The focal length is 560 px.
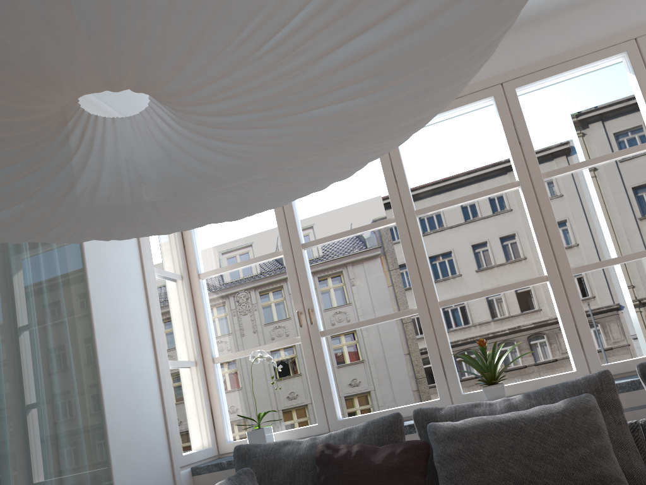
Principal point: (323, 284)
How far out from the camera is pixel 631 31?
9.56 feet

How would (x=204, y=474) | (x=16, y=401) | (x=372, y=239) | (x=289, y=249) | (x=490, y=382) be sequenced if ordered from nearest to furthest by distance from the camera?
(x=16, y=401)
(x=490, y=382)
(x=204, y=474)
(x=289, y=249)
(x=372, y=239)

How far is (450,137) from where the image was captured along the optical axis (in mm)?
27335

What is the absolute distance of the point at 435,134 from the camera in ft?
90.6

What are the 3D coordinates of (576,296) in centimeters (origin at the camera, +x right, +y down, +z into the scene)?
(128, 6, 282)

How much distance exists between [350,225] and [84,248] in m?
59.4

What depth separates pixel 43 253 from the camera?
91.2 inches

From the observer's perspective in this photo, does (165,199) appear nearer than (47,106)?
No

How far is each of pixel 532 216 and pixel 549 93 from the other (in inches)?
982

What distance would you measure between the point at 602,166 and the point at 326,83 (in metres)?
54.5

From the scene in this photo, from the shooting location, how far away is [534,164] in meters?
2.97

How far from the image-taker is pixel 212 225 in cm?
3137

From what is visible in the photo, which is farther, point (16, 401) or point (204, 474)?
point (204, 474)

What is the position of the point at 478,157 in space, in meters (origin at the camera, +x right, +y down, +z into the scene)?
(7.50, -6.11, 26.89)

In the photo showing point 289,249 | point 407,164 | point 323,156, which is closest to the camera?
point 323,156

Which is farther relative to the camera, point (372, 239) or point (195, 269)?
point (372, 239)

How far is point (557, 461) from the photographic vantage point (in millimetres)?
1978

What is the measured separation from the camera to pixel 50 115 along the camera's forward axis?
0.82m

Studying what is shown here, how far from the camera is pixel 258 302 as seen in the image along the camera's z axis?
64409 mm

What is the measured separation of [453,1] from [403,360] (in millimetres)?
58834

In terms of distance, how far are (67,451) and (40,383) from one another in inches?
11.4

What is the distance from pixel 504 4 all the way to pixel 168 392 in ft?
8.28

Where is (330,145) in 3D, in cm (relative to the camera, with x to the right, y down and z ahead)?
(1, -26, 104)
